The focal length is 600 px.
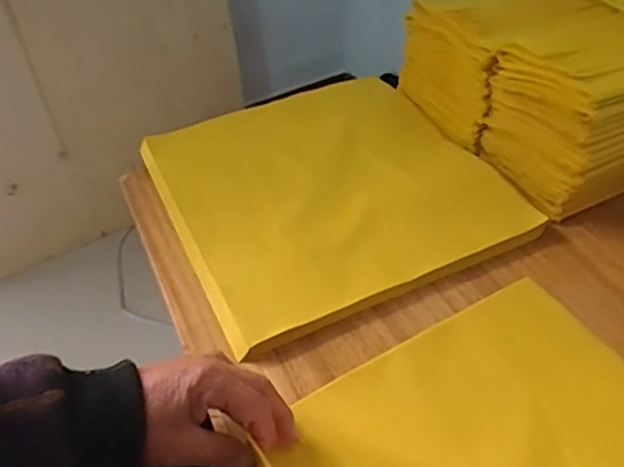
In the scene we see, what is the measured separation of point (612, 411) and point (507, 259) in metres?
0.159

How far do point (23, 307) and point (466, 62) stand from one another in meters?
0.974

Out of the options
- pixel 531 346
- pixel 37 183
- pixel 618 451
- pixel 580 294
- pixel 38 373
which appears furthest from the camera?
pixel 37 183

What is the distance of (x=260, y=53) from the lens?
1315mm

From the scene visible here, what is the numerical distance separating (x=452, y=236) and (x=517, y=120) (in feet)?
0.441

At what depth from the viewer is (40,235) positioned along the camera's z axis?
114.7cm

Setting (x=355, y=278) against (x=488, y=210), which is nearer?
(x=355, y=278)

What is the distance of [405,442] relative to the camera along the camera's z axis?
1.384 feet

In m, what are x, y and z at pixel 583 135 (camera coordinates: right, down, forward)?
(0.231, -0.083, 0.511)

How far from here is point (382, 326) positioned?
1.633ft

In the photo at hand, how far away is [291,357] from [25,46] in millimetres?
780

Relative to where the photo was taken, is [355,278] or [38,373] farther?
[355,278]

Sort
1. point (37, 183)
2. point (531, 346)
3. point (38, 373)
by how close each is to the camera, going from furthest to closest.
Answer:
point (37, 183), point (531, 346), point (38, 373)

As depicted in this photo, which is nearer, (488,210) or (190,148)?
(488,210)

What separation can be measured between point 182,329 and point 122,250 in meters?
0.690

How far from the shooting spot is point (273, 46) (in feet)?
4.298

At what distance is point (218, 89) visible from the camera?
1.143m

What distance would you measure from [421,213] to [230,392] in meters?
0.274

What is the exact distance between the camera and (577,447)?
1.338ft

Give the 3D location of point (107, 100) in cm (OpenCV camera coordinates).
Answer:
(-35.8, -23.2, 105.2)

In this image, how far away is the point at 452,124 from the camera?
0.647m

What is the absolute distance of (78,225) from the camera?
3.887 feet

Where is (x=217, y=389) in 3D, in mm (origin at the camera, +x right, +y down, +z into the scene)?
(-59, 96, 373)
